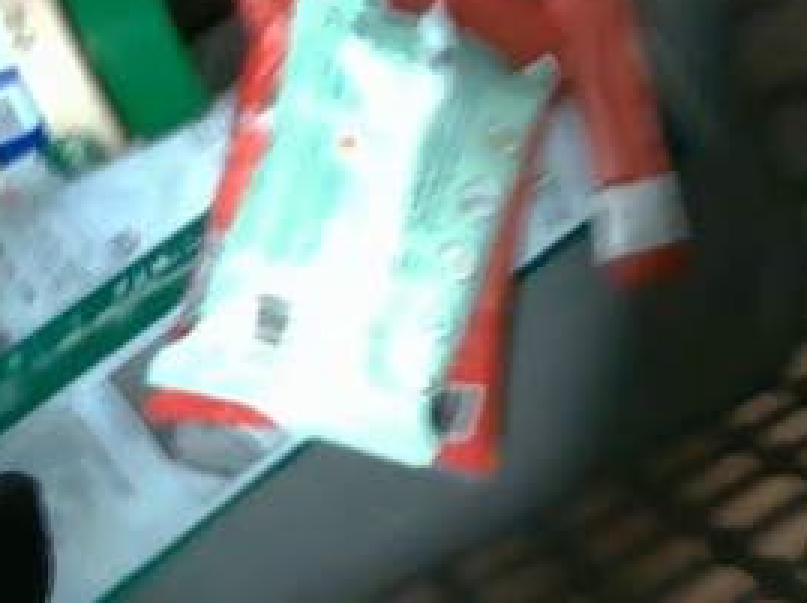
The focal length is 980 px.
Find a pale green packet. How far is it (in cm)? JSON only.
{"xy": [346, 271], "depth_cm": 27.5}
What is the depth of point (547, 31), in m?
0.34
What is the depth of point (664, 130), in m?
0.36
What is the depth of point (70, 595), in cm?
30.2
